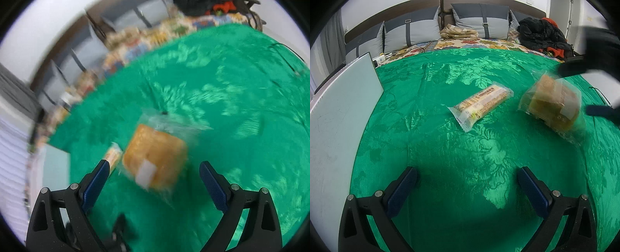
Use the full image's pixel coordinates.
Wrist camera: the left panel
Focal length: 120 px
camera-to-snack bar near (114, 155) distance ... 0.23 m
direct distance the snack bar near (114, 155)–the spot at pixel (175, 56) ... 0.32 m
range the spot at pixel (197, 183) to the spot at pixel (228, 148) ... 0.07 m
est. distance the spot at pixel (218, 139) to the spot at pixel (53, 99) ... 1.65 m
